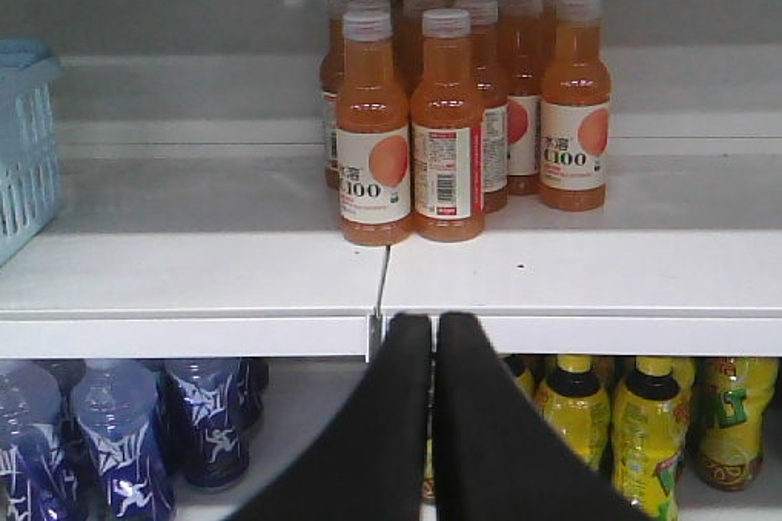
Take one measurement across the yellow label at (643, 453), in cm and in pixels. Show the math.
True span ~ 5.8 cm
Edges: (613, 451), (680, 457)
Apparent span = sqrt((680 - 613)**2 + (457 - 451)**2) = 67 px
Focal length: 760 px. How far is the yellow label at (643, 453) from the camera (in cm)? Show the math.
Distance = focal length * true span / apparent span = 760 * 5.8 / 67 = 65.8 cm
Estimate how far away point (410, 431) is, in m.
0.082
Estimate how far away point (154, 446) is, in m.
0.715
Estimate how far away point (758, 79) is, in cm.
84.2
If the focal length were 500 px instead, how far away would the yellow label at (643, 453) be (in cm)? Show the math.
Distance = focal length * true span / apparent span = 500 * 5.8 / 67 = 43.3 cm
